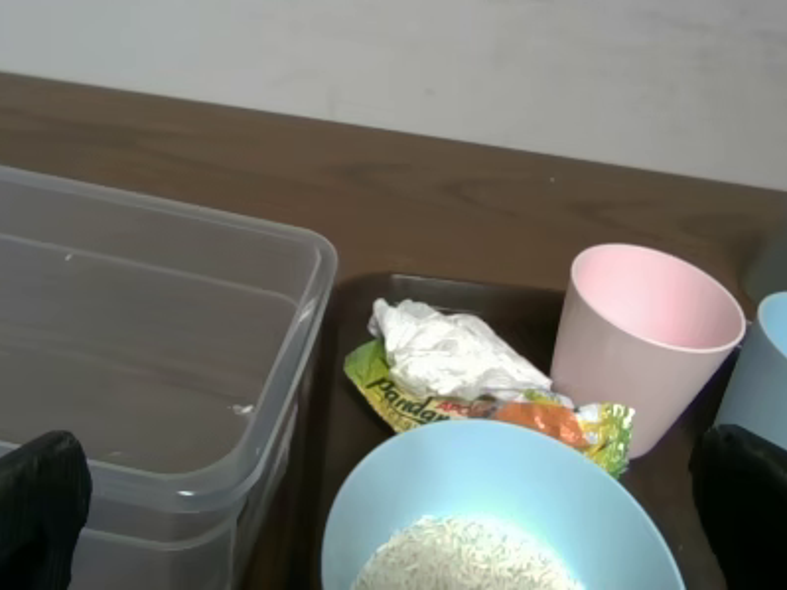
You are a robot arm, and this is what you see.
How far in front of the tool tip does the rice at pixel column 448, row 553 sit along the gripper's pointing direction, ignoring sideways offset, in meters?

0.093

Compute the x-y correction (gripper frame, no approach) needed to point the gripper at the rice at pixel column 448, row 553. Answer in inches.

0.8 to the right, 5.6 down

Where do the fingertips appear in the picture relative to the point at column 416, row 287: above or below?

below

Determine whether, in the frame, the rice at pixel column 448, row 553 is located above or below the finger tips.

below

